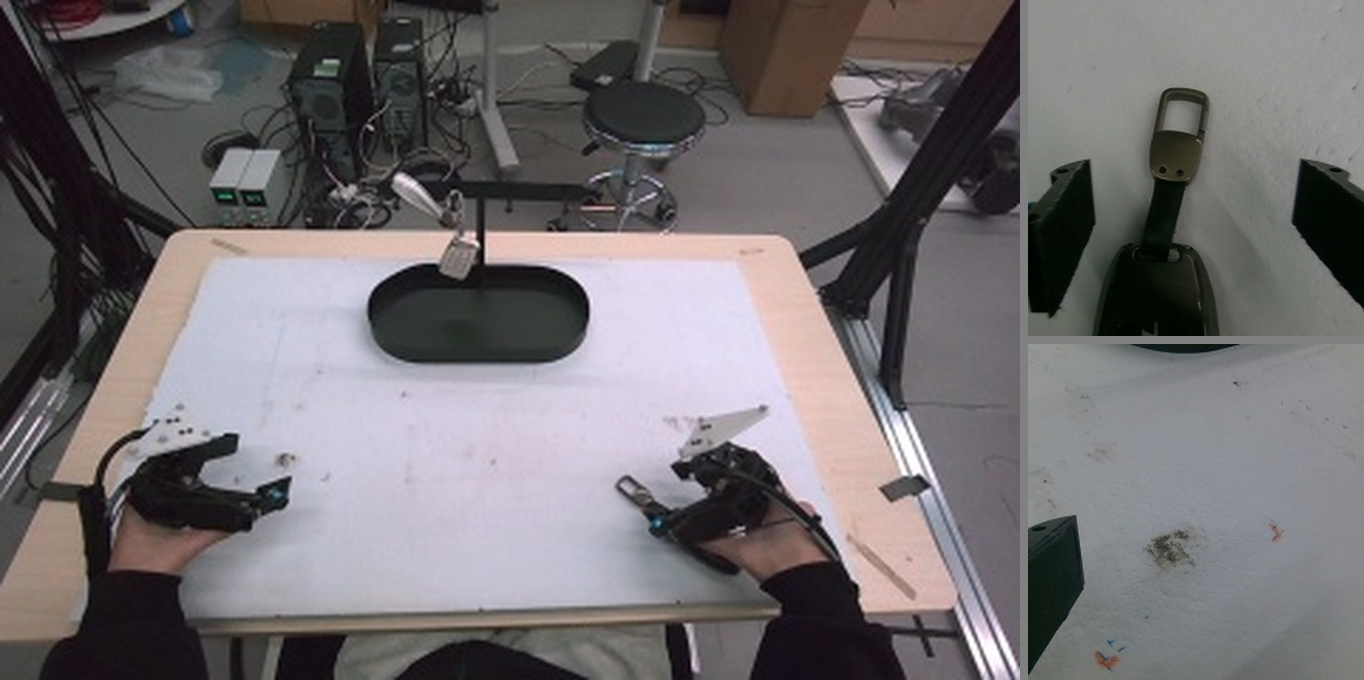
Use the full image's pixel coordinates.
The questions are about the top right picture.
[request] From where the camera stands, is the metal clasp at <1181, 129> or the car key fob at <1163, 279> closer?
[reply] car key fob
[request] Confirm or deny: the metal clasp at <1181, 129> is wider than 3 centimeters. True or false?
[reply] false
